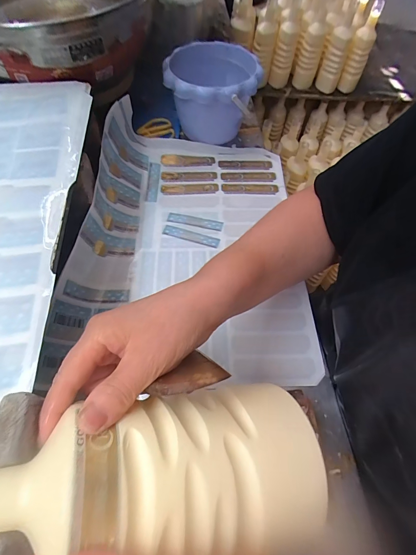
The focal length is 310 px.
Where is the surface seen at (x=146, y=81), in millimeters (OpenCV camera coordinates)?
(-117, -373, 589)

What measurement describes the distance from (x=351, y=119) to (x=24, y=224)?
135.6 centimetres

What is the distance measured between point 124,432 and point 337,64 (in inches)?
54.80

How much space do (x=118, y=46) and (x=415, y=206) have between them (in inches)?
17.21

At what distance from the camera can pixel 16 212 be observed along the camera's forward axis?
0.299m

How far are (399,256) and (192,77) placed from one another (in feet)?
1.610

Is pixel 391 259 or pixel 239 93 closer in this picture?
pixel 391 259

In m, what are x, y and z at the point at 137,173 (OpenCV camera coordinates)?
(-0.113, -0.166, 0.495)

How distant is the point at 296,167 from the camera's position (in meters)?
1.136

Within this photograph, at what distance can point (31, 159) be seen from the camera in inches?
13.07

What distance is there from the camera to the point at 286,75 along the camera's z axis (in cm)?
123.0

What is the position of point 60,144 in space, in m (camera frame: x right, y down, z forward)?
(-0.164, -0.148, 0.345)

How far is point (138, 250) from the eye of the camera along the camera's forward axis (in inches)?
17.17

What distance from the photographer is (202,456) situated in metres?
0.189

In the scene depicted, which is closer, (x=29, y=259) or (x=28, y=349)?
(x=28, y=349)

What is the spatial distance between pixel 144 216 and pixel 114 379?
0.318 metres

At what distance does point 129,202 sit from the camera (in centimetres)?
46.9

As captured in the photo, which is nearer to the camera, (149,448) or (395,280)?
(149,448)

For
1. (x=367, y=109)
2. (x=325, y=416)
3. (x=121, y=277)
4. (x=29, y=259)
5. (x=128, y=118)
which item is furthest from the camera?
(x=367, y=109)

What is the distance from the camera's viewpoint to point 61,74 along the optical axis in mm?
402

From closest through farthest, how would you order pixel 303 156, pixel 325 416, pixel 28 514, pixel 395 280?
pixel 28 514 < pixel 395 280 < pixel 325 416 < pixel 303 156

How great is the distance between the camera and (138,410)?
0.666 ft

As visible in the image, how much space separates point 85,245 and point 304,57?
45.26 inches
